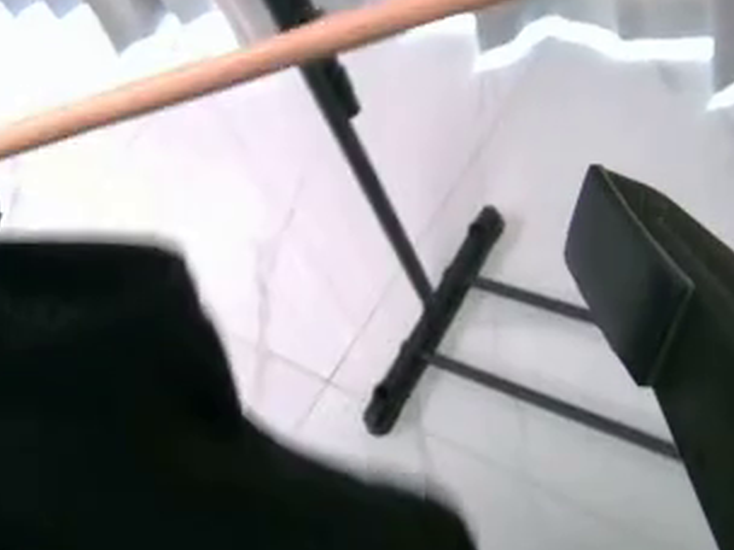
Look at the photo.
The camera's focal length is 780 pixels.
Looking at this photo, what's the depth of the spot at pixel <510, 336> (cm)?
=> Approximately 121.2 centimeters.
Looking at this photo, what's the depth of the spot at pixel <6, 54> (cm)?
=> Approximately 221.1 centimeters.
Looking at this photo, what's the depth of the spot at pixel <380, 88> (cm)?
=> Approximately 160.1 centimeters.
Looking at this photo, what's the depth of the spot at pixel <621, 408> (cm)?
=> Approximately 110.6 centimeters.
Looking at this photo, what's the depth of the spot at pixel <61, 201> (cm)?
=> Approximately 171.9 centimeters.
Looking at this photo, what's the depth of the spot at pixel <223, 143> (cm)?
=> Approximately 165.4 centimeters.
